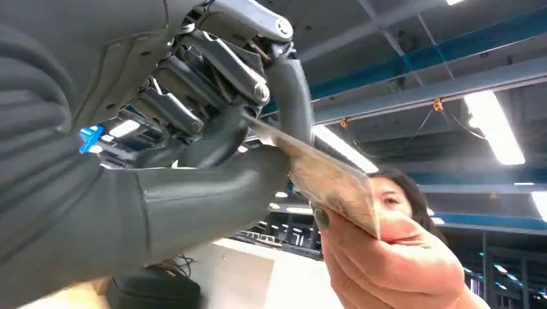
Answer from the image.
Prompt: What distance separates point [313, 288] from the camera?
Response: 17.0 inches

